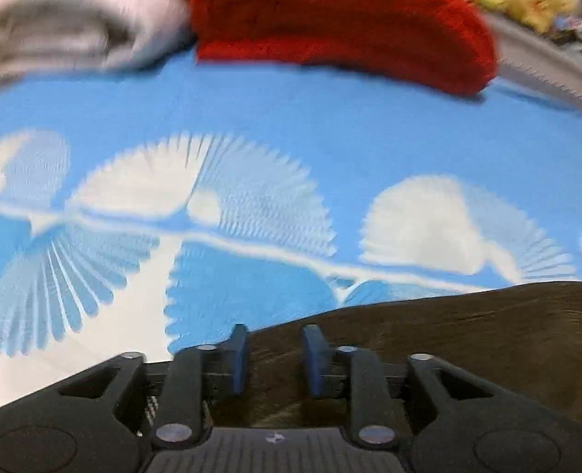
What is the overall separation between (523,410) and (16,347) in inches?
12.72

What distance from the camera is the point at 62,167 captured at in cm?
36.1

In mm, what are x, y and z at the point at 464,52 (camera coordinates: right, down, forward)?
(308, -326, 493)

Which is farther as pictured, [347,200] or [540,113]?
[540,113]

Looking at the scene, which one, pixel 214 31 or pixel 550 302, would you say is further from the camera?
pixel 214 31

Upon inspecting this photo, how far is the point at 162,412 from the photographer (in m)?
0.065

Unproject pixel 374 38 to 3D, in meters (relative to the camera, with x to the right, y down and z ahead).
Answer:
(0.146, -0.343, 0.516)

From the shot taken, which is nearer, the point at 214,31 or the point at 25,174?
the point at 25,174

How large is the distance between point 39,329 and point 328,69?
59.3 cm

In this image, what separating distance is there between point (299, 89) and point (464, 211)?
0.315 meters

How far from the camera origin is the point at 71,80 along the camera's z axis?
547 mm

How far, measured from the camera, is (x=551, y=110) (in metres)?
0.662

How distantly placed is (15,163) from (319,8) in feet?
1.716

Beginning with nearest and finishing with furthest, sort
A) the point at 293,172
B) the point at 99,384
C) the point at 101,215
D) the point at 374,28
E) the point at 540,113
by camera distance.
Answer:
the point at 99,384 → the point at 101,215 → the point at 293,172 → the point at 374,28 → the point at 540,113

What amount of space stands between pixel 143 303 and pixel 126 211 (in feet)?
0.362

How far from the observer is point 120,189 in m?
0.337

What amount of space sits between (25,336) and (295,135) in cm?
36.9

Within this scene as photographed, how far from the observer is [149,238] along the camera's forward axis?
29.7 centimetres

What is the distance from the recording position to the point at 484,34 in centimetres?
47.2

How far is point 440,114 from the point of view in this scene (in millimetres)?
514

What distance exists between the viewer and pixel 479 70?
0.516 meters

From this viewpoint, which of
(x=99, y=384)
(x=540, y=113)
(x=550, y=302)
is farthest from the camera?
(x=540, y=113)

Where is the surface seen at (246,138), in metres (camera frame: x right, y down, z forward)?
(-0.054, -0.120, 0.409)
